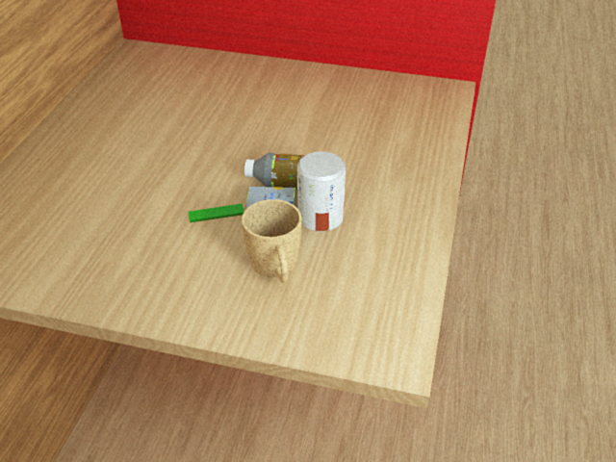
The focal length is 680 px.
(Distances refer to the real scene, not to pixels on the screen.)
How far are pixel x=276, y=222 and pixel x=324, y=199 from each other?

8.2cm

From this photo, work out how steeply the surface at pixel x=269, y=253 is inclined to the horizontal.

86 deg

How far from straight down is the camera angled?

48 deg

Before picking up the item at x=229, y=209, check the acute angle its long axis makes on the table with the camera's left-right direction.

13 deg

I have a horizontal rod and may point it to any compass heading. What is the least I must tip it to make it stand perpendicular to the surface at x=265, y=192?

90 deg

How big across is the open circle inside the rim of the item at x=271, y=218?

8.0cm

